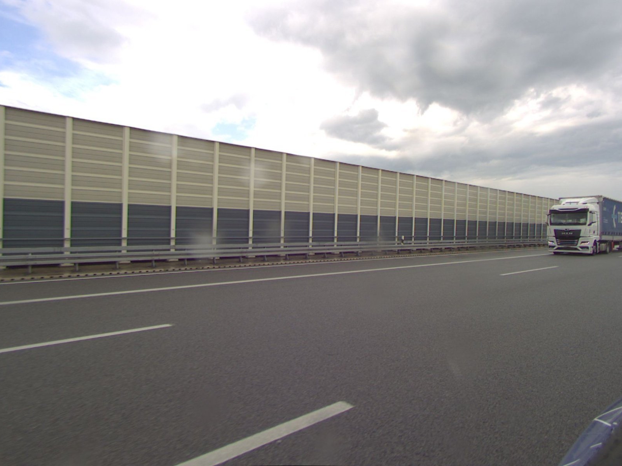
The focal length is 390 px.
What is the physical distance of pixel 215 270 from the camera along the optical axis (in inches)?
567

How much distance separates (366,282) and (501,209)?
3153cm

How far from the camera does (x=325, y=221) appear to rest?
22.6m

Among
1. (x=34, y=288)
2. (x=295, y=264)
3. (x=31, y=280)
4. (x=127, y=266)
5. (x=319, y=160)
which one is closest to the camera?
(x=34, y=288)

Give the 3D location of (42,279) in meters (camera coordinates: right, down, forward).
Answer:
(-8.20, 1.36, 11.51)

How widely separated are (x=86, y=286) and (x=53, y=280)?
187cm

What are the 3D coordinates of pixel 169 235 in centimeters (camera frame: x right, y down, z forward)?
(-616, 10, 1654)

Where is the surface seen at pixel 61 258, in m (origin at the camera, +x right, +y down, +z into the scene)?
(-8.44, 0.83, 12.73)

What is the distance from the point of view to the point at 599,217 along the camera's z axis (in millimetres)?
26035

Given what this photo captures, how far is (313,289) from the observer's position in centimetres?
969

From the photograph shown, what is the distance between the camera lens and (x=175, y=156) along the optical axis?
1651 centimetres

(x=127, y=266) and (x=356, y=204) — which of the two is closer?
(x=127, y=266)

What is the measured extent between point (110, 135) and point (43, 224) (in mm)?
4055

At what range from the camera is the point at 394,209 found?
88.3 feet

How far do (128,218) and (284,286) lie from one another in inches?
339

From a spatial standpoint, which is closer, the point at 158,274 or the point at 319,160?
the point at 158,274

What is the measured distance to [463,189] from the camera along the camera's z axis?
33111 millimetres

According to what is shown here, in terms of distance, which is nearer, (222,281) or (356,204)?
(222,281)

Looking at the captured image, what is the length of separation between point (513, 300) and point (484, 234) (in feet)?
95.8

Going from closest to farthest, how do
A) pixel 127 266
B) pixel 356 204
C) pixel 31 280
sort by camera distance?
pixel 31 280 < pixel 127 266 < pixel 356 204

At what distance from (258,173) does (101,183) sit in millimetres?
7347

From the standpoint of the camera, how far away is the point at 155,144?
16022mm

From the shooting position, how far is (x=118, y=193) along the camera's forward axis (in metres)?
15.1
